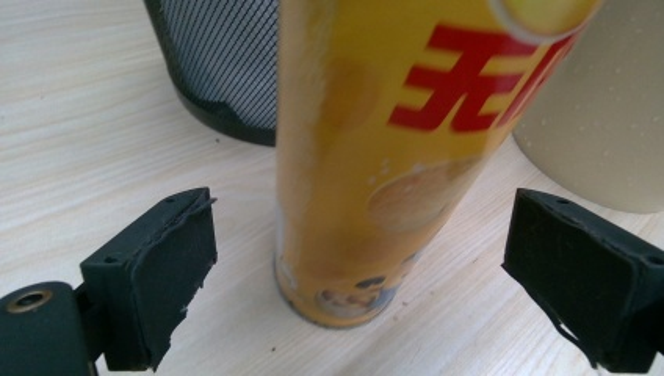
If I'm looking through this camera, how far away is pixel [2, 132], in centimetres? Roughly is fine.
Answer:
22 cm
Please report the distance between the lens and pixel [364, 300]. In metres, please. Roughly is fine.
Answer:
0.14 m
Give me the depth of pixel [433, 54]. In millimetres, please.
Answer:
59 mm
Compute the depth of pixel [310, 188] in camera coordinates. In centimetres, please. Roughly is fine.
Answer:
10 cm
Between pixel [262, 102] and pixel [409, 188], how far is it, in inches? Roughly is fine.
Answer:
6 in
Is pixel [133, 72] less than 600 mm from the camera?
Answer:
yes
